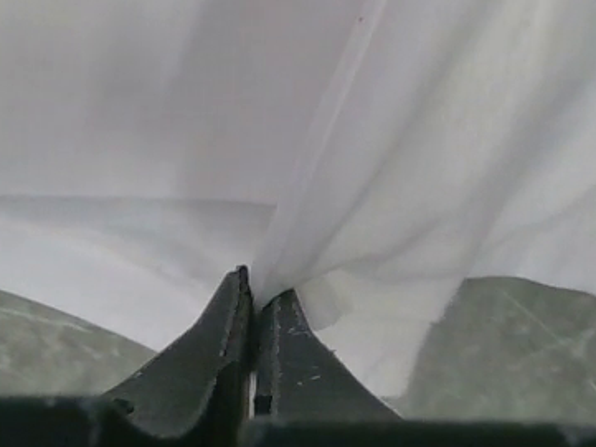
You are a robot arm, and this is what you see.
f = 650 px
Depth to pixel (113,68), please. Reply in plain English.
It's 18.6 cm away.
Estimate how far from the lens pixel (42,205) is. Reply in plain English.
20.0 cm from the camera.
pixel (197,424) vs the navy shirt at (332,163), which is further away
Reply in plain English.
I don't see a navy shirt.
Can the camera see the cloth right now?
Yes.
